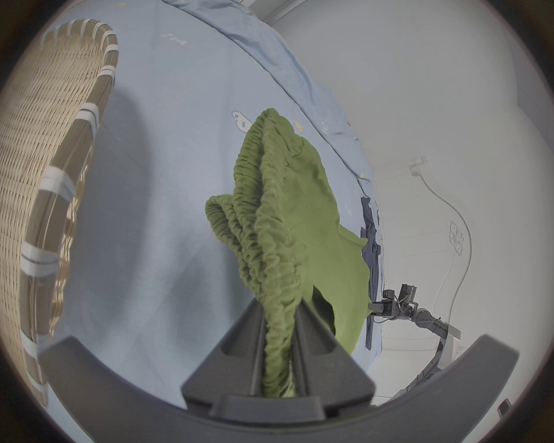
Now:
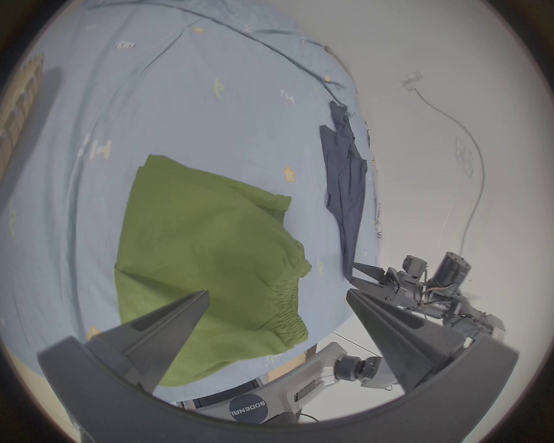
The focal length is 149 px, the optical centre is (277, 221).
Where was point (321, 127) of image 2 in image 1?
[361, 229]
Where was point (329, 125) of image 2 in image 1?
[363, 225]
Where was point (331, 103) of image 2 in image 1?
[362, 199]
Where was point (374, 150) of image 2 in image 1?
[382, 229]
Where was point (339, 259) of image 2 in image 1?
[365, 335]
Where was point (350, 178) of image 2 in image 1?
[373, 268]
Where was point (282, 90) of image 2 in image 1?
[345, 205]
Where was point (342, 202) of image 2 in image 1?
[370, 292]
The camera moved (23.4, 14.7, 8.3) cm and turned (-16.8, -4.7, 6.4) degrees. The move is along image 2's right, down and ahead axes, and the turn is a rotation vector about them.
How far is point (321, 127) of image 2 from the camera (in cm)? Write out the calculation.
Match in image 1: (361, 229)
Lens distortion: too large to triangulate
Depth by eye ≈ 42.4 cm
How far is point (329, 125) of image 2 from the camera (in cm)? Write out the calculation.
Match in image 1: (363, 225)
Lens distortion: too large to triangulate
Depth by eye ≈ 47.1 cm
